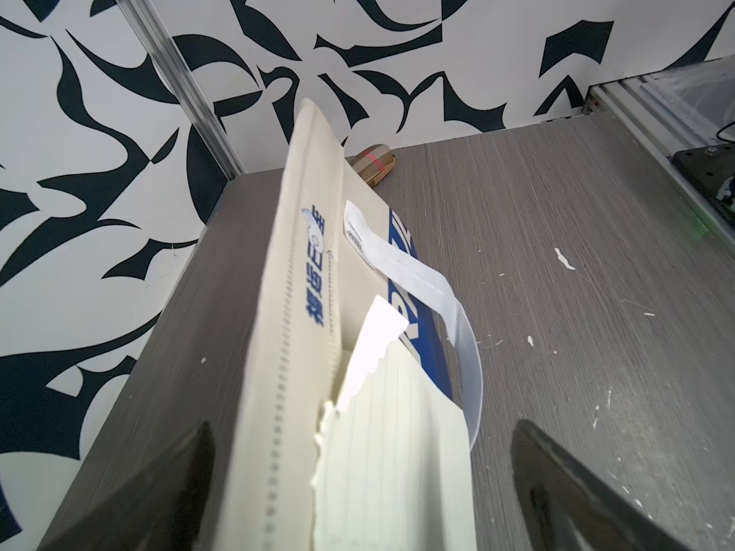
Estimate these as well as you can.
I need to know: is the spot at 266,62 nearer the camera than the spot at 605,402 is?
No

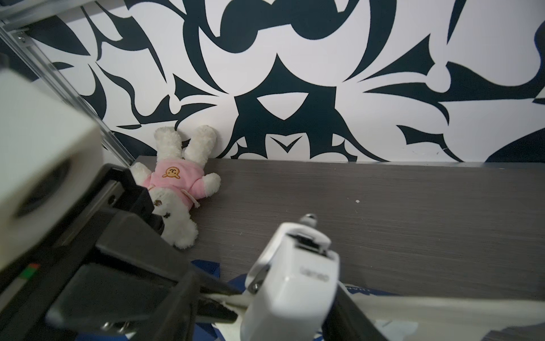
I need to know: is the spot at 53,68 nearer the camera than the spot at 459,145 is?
No

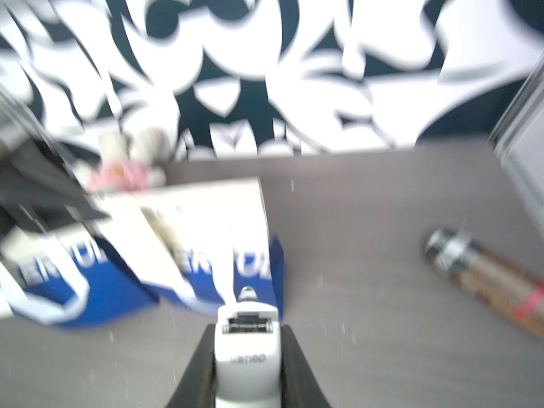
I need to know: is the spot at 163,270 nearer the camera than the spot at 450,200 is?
Yes

